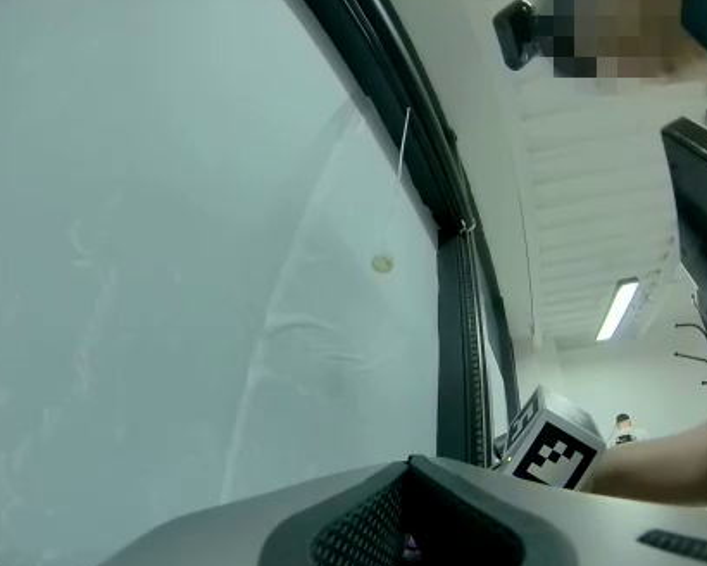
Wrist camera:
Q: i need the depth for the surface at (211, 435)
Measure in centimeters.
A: 13.2 centimeters
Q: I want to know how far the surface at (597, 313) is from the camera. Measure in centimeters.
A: 193.1 centimeters
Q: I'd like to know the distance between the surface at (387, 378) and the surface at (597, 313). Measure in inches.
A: 114.0 inches
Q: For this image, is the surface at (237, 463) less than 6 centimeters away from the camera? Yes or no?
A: No
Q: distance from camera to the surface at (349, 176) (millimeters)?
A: 375 millimeters
